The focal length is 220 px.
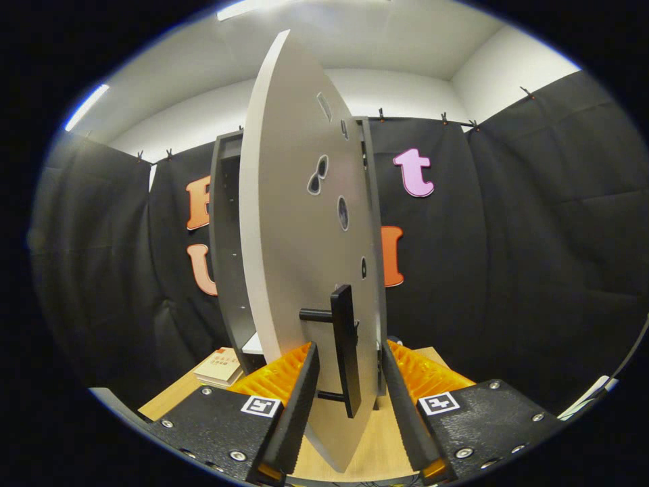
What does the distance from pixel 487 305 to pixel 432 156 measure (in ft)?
3.23

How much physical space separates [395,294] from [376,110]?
3.998 feet

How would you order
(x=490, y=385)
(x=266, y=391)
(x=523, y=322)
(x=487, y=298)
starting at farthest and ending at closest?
(x=487, y=298)
(x=523, y=322)
(x=266, y=391)
(x=490, y=385)

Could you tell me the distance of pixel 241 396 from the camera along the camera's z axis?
66 millimetres

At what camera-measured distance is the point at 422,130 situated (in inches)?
38.98

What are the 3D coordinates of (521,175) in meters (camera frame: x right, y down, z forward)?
(0.927, -0.399, 0.697)

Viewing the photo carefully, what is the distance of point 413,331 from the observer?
978 millimetres

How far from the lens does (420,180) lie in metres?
0.99

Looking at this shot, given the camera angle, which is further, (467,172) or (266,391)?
(467,172)

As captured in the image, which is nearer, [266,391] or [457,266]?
[266,391]

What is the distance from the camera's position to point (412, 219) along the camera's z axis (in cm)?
98.8

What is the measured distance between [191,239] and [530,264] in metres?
1.61

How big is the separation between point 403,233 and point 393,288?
0.30m

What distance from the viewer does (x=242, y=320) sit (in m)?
0.51

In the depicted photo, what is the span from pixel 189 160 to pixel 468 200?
148.3 centimetres

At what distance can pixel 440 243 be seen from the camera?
96.7cm

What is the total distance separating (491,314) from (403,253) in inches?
26.33

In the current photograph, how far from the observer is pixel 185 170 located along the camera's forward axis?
942mm

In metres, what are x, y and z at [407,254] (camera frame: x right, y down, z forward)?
(0.386, 0.058, 0.984)

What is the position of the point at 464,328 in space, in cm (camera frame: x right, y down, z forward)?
(73.7, 52.2, 93.3)

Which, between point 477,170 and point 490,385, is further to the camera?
point 477,170

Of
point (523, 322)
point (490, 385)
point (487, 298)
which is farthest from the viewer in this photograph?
point (487, 298)

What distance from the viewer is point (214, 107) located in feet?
3.58
